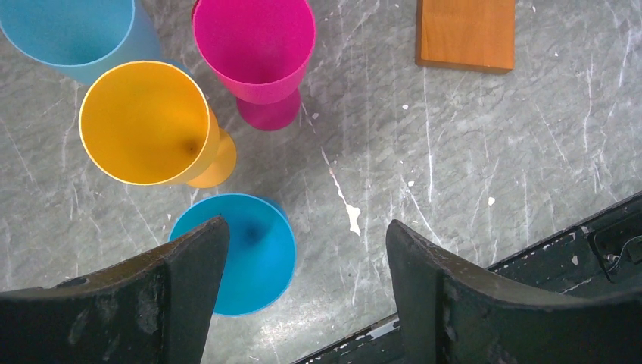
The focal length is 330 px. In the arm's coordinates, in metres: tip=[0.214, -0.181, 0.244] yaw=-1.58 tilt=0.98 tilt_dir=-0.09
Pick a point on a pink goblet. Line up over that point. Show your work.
Pink goblet: pixel (255, 34)
Going straight down, the gripper lands at: (292, 217)
Offset right in the image ~ -0.037 m
Offset up in the image ~ 0.158 m
Image right, in the arm's axes = (cos(yaw), sin(yaw)) = (cos(-1.58), sin(-1.58)) = (-0.009, -1.000)
Image up, in the arm's axes = (-sin(yaw), cos(yaw)) = (1.000, -0.009)
Move = offset right * image right + offset up * image up = -0.037 * (-0.009, -1.000) + 0.158 * (1.000, -0.009) = (0.158, 0.036) m
Goal = tip + move = (0.214, -0.181) + (0.158, 0.036) = (0.372, -0.145) m
Distance to move = sqrt(0.158**2 + 0.036**2) = 0.162 m
Lined up before the move (within 0.02 m)? 0.162 >= 0.02, so no
